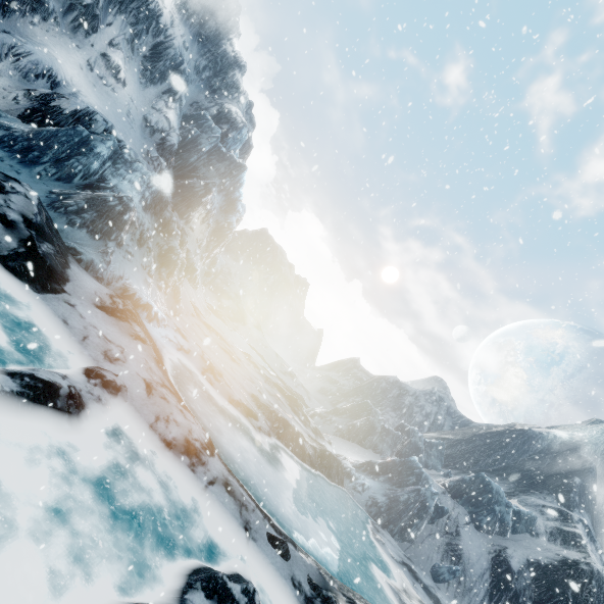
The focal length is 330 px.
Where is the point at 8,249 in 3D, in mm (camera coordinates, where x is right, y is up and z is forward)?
(-7659, 1356, 8523)

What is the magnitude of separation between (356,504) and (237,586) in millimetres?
22504

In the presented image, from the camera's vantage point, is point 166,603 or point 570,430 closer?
point 166,603

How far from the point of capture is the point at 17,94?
15150 mm

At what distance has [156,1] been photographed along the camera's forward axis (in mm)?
29348

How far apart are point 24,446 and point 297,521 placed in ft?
33.9

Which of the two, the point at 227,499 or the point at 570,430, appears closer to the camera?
the point at 227,499

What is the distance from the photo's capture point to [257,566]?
24.2 feet

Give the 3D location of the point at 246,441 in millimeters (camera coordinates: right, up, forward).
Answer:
(-2515, -6287, 14515)

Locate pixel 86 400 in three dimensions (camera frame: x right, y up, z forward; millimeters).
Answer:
(-4470, -2047, 6683)

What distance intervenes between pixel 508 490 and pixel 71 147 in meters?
53.1

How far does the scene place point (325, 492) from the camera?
20194 mm

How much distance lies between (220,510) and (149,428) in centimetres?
266

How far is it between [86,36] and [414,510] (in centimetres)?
4304

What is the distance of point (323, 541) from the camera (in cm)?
1299

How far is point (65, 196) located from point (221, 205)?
77.3 feet

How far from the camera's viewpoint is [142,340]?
1123 cm

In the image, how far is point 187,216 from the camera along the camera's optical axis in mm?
31322

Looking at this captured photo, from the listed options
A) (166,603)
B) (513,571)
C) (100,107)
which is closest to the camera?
(166,603)

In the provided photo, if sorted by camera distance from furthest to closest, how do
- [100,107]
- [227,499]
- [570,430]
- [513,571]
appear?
[570,430]
[513,571]
[100,107]
[227,499]

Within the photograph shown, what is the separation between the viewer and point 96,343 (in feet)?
28.7

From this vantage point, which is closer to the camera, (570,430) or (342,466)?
(342,466)

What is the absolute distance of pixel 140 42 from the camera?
1084 inches
